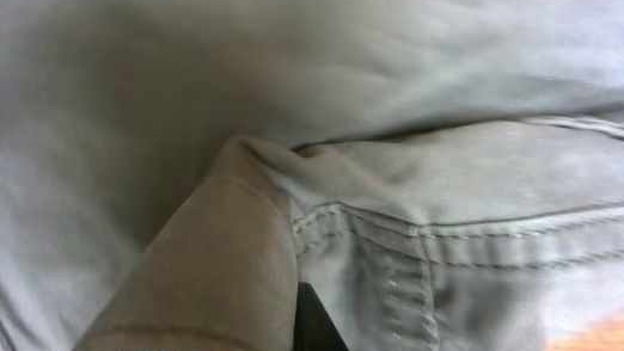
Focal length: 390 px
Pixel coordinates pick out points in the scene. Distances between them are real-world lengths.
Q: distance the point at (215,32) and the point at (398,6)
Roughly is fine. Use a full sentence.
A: The distance from the point at (215,32) to the point at (398,6) is 2 inches.
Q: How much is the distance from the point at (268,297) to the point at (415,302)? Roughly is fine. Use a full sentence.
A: In the real scene, the point at (268,297) and the point at (415,302) are separated by 3 inches, point to point.
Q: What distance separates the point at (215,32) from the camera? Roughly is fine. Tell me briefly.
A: The point at (215,32) sits 4 inches from the camera.
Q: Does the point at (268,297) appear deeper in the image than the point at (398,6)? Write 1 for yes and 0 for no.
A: 0
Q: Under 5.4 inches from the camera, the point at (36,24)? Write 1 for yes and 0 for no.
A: 1
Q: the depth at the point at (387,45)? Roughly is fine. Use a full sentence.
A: The distance from the camera to the point at (387,45) is 5 inches.
